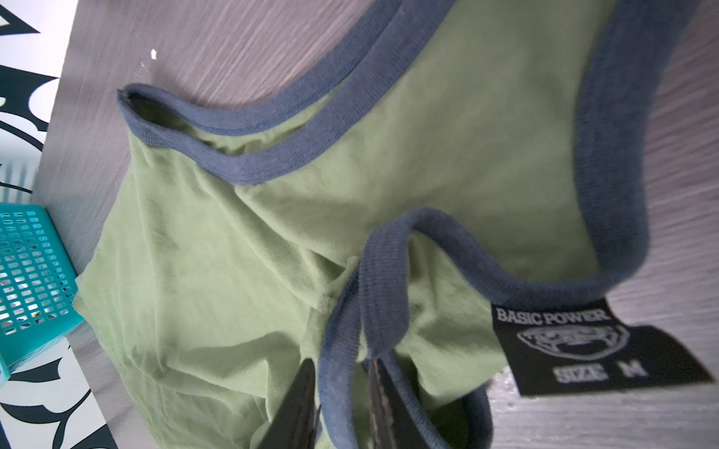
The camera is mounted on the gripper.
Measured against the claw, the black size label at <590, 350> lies right.
